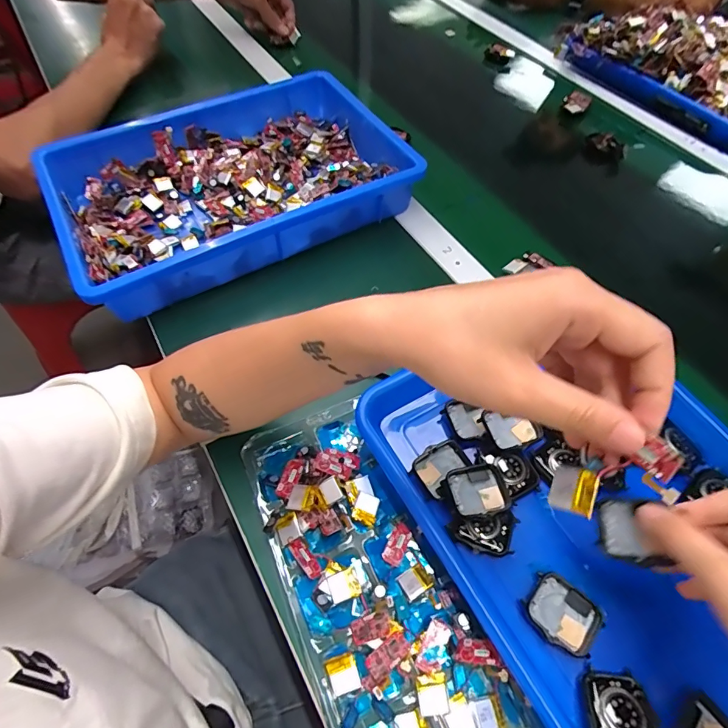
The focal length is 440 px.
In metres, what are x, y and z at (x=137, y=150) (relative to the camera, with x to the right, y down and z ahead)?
(-0.269, -0.254, 0.526)

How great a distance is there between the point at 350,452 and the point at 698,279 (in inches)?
41.37

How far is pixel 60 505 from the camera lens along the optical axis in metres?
0.244

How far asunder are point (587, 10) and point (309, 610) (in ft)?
3.697

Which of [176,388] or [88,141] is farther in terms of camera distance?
[88,141]

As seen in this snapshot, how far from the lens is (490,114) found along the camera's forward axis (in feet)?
4.738

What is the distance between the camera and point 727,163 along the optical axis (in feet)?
1.973

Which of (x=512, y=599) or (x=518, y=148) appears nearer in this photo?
(x=512, y=599)

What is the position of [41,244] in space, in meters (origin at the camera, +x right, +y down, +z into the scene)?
(-0.626, -0.232, 0.859)

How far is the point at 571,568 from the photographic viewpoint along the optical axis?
1.011 ft

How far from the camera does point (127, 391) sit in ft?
0.919

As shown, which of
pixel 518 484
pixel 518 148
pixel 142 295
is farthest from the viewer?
pixel 518 148

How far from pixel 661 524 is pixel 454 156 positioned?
5.151ft

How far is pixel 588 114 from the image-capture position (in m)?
0.669

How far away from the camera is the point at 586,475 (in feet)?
0.628

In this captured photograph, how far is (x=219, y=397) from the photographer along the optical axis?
0.284m

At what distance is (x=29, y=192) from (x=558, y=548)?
0.711 metres

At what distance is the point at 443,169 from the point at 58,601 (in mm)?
1653

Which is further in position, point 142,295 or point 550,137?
point 550,137

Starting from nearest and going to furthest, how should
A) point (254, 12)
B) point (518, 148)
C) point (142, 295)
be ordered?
1. point (142, 295)
2. point (254, 12)
3. point (518, 148)

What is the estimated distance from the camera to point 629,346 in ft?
0.569

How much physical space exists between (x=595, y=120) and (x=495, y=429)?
1.909ft

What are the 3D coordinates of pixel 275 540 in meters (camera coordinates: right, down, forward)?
(-0.065, 0.130, 0.326)
